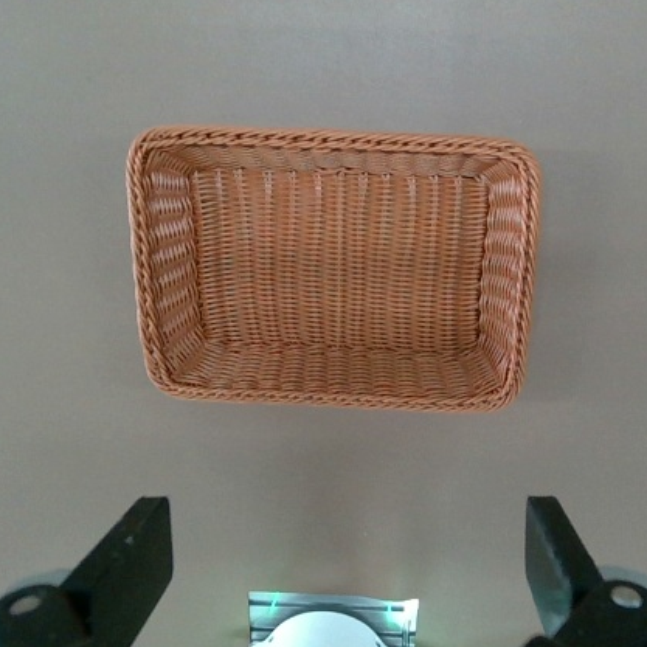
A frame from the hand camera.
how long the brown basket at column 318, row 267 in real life Somewhere around 13 inches.
